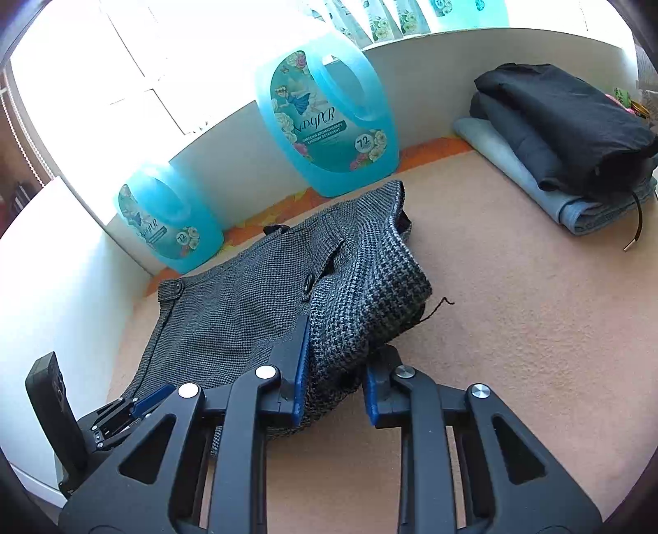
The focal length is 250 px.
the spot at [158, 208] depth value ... 35.9 cm
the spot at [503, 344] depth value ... 14.1 cm
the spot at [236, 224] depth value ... 47.5 cm
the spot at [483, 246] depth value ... 20.1 cm
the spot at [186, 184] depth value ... 37.5 cm
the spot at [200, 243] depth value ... 41.4 cm
